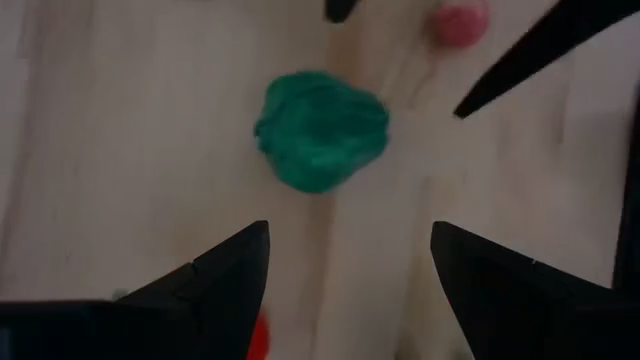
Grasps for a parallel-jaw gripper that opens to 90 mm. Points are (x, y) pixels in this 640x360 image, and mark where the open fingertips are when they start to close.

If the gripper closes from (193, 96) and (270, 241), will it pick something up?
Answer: No

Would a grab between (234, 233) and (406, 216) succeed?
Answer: No

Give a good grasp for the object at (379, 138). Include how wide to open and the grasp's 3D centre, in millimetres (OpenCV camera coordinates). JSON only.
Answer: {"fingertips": [[274, 61], [344, 200]], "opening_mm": 70, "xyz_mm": [-5, -23, 147]}

